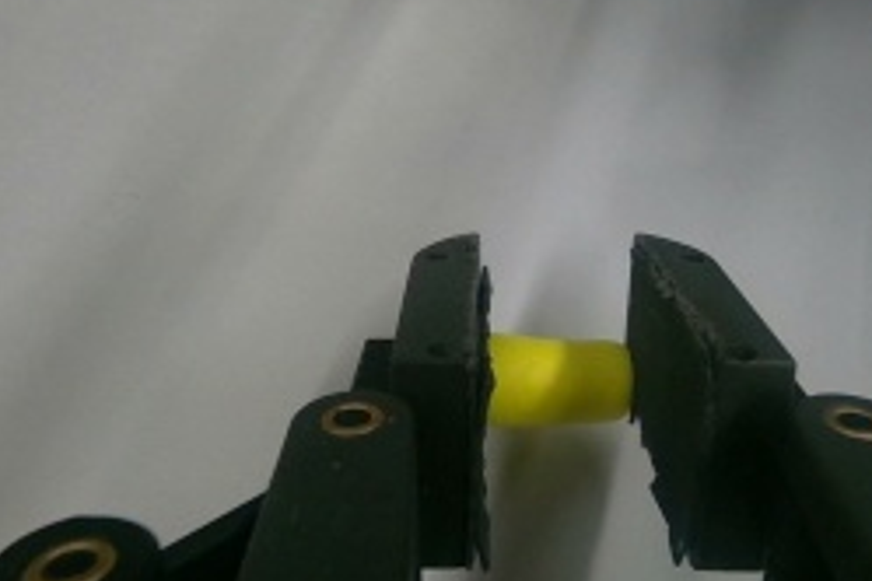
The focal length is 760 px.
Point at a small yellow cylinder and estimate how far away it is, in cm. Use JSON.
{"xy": [555, 376], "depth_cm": 8.7}
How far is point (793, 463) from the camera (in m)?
0.067
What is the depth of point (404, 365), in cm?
7.3
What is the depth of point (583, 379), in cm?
8.8
